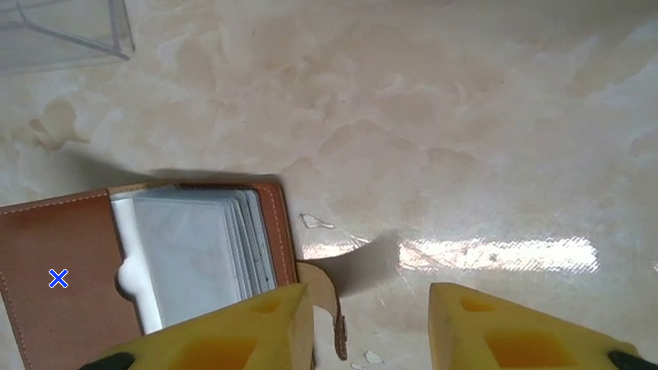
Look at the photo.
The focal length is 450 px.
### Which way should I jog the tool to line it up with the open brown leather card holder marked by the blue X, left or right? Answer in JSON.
{"result": "left"}

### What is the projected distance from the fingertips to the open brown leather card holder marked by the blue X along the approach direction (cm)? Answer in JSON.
{"result_cm": 10.7}

